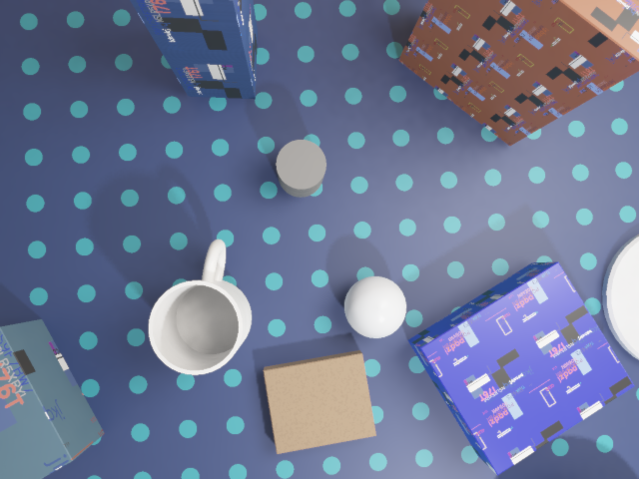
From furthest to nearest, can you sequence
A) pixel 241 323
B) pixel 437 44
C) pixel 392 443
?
1. pixel 392 443
2. pixel 437 44
3. pixel 241 323

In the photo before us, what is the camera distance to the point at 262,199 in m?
0.548

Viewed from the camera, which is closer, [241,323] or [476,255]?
[241,323]

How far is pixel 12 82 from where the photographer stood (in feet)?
1.783

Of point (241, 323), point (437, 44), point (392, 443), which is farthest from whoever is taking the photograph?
point (392, 443)

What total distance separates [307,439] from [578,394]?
245mm

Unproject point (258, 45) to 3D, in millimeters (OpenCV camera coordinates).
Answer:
(-61, -193, 556)

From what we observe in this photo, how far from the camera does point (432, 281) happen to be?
55.0 cm

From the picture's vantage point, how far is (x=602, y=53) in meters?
0.359

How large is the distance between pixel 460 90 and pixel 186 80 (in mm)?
254

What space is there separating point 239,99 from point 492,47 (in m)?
0.244

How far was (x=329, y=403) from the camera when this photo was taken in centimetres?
51.8

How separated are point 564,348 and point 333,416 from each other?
215 mm

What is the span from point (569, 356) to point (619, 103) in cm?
26.7

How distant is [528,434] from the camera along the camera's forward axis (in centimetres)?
48.9

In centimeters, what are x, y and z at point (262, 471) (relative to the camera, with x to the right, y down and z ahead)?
(-5.5, 22.1, 53.3)

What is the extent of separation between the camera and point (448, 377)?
0.489m

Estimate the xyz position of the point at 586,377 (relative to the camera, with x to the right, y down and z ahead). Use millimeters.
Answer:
(235, 122, 494)

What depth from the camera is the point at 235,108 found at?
0.552 metres

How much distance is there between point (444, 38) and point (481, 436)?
1.121 feet

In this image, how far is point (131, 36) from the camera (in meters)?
0.551

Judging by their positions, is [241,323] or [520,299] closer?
[241,323]
